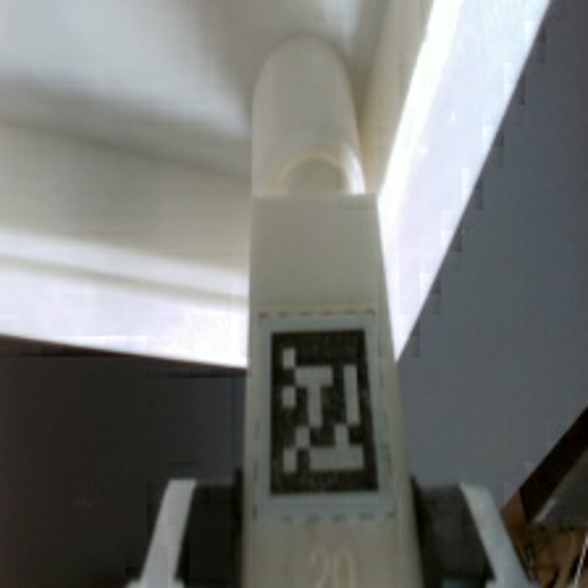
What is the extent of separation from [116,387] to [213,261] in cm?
10.6

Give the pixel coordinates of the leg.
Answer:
[316,290]

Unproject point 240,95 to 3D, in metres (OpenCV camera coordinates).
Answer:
(-0.018, -0.033, 0.125)

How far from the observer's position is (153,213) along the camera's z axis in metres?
0.12

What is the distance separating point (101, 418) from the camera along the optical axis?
21.3 cm

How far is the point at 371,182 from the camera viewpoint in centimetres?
12.0

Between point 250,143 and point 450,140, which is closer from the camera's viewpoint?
point 450,140

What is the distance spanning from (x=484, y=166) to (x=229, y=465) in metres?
0.16

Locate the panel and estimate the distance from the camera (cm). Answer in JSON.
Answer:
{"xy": [119, 185], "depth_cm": 12.3}

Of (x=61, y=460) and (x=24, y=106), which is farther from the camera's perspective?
(x=61, y=460)

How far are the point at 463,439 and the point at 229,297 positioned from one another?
17.6 cm

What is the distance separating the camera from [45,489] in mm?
243

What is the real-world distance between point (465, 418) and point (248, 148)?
16.6 cm

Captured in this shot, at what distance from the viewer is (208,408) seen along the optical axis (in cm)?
21.5

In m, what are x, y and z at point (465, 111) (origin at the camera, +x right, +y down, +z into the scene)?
(0.043, -0.026, 0.107)

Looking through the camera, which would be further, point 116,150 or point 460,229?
point 460,229

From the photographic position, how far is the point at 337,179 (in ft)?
0.35

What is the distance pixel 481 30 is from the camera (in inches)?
3.81

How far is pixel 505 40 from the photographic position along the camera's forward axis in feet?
0.32
